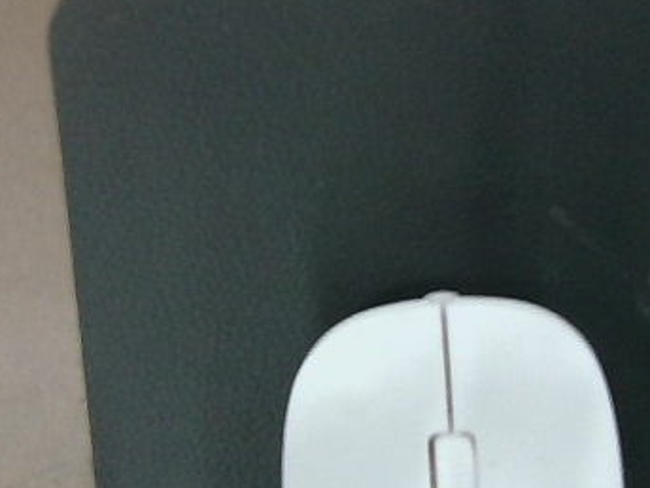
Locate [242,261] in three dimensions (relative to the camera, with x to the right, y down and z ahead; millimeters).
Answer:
(-14, 3, 157)

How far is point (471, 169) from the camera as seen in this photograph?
0.150 metres

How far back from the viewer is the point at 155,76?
0.151m

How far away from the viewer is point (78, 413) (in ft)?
0.545

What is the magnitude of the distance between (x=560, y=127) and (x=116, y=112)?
0.074m

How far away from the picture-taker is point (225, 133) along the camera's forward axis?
0.152 meters

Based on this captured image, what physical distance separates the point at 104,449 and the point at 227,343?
1.24 inches

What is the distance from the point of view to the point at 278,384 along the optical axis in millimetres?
162

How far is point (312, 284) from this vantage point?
0.157 metres

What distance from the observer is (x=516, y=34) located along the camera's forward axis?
0.473ft

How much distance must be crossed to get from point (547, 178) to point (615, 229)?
1.5 cm

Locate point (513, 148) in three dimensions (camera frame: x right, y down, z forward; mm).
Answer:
(32, -16, 148)

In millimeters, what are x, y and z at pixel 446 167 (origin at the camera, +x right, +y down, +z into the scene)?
(21, -13, 150)

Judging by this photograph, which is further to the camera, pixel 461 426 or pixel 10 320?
pixel 10 320

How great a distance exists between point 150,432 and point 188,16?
74mm

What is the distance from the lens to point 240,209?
15.5 centimetres

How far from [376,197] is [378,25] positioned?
2.8 centimetres

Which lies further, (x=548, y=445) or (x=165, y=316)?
(x=165, y=316)

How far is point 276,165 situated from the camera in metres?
0.153

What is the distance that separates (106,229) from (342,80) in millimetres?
48
